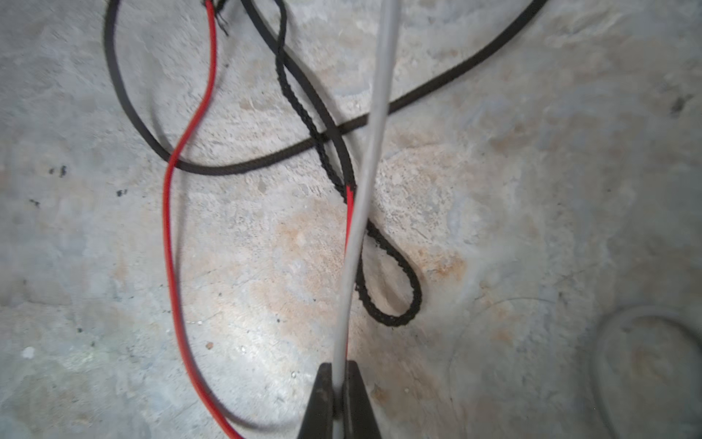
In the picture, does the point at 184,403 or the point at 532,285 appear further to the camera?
the point at 184,403

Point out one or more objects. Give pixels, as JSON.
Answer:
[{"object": "whitish cable", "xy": [371, 152]}]

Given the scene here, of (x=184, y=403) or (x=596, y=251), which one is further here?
(x=184, y=403)

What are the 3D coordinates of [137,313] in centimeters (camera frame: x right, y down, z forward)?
(-11.1, 3.9, 13.6)

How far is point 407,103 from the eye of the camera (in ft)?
0.401

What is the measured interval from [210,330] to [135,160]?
0.105 meters

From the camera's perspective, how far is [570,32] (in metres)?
0.115

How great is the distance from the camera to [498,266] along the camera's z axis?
4.31 inches

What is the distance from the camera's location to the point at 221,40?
0.145m

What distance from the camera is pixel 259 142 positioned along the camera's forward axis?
0.135 m

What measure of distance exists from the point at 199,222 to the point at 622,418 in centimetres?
20.7

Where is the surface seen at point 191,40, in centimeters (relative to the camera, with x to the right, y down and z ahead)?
(-8.9, -11.1, 14.9)

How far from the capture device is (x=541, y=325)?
0.343 ft

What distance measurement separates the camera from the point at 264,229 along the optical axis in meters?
0.129

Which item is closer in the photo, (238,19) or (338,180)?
(338,180)

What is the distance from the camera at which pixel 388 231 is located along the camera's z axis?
0.119 m

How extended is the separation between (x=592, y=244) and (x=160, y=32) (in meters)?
0.255

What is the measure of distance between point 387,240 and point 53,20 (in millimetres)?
264
